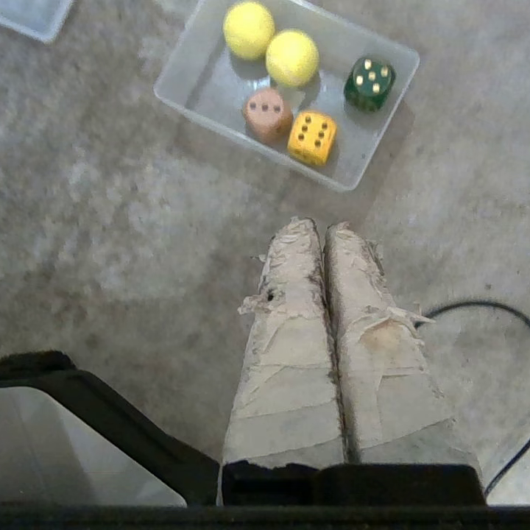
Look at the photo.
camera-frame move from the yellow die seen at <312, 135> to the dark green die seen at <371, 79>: 7.0 cm right, 6.5 cm up and 0.4 cm back
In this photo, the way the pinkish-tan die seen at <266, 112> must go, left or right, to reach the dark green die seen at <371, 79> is right.
